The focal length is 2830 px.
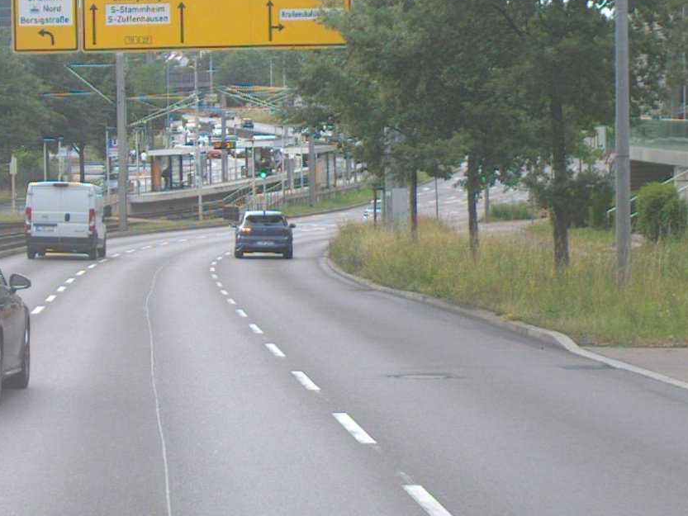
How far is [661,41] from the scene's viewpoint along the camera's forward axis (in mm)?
43832

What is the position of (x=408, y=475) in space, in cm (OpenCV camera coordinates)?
(38, 128, 1678)

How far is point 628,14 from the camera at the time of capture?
4220 centimetres

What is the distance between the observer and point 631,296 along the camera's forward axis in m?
36.7

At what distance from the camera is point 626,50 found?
138 feet

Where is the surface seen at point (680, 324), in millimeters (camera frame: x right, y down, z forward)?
(3861, 755, 32845)

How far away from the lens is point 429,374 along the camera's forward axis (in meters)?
27.4

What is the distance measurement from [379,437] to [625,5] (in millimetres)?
23437

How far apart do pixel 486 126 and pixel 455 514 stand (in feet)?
130

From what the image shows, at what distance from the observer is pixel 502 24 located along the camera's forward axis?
146ft

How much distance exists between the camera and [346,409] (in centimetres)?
2254

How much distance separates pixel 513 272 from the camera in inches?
1821

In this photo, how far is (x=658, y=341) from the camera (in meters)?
32.1

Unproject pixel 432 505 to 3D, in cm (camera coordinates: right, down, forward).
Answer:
(47, 131, 1513)
